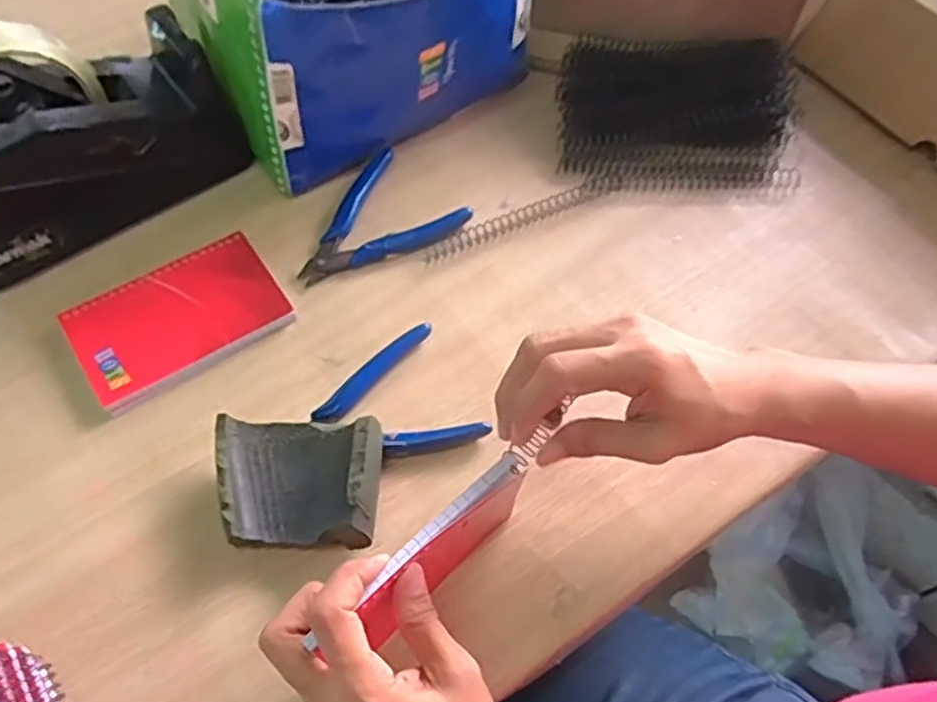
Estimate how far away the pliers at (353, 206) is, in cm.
49.3
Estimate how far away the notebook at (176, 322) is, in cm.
46.3
